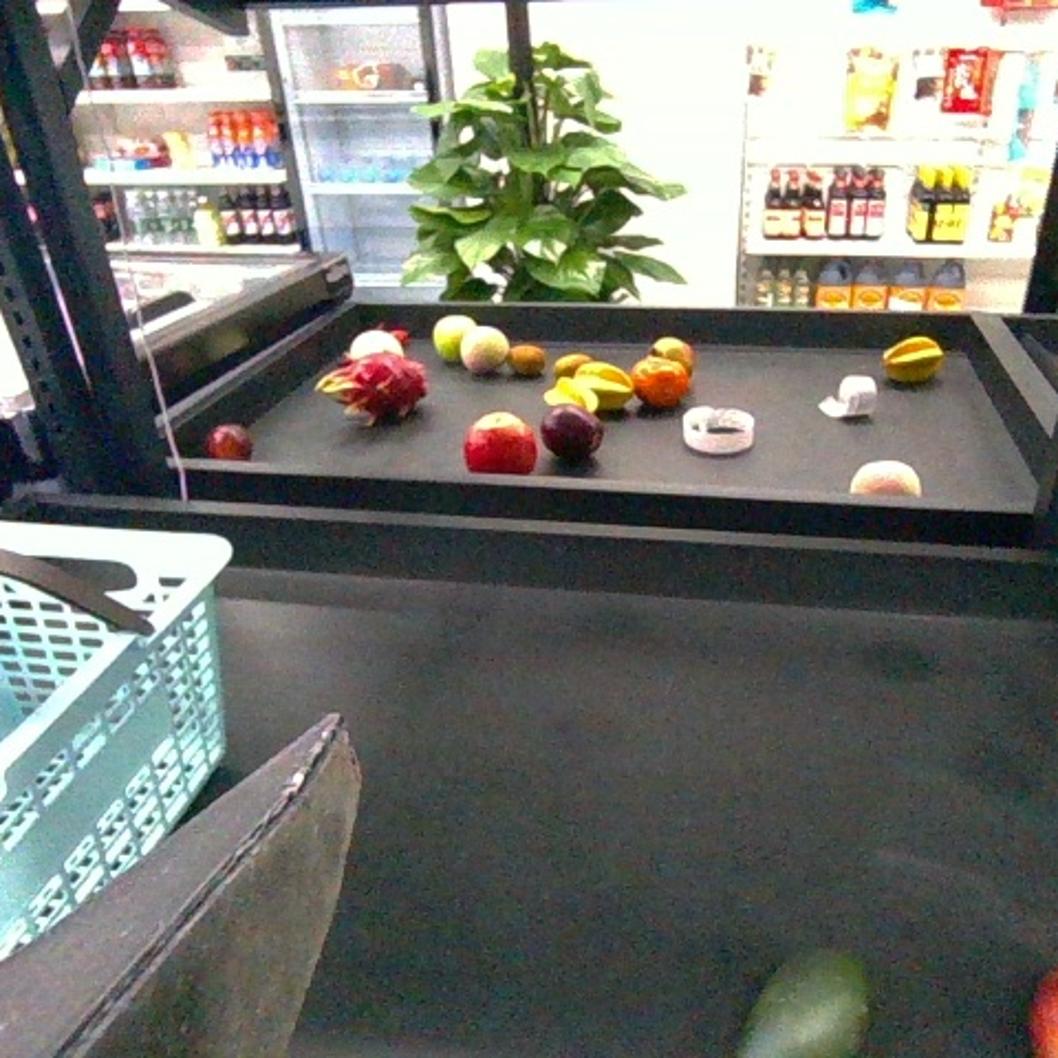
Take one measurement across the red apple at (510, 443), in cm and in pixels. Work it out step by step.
Real size: about 8.7 cm
Edge pixels: (466, 443), (536, 443)
Apparent size = 536 - 466 = 70 px
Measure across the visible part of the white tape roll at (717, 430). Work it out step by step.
Real size: about 9.3 cm
Edge pixels: (685, 428), (753, 435)
Apparent size = sqrt((753 - 685)^2 + (435 - 428)^2) = 68 px
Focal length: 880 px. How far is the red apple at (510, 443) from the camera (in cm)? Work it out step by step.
Depth = focal length * real size / apparent size = 880 * 8.7 / 70 = 109.4 cm
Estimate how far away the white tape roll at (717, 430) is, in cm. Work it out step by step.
Depth = focal length * real size / apparent size = 880 * 9.3 / 68 = 120.4 cm
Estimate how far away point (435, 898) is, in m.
0.591
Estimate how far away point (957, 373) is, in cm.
142.2
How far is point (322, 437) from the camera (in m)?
1.242
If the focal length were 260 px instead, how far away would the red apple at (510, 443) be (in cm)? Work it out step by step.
Depth = focal length * real size / apparent size = 260 * 8.7 / 70 = 32.3 cm
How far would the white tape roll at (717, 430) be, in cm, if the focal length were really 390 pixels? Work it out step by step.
Depth = focal length * real size / apparent size = 390 * 9.3 / 68 = 53.3 cm
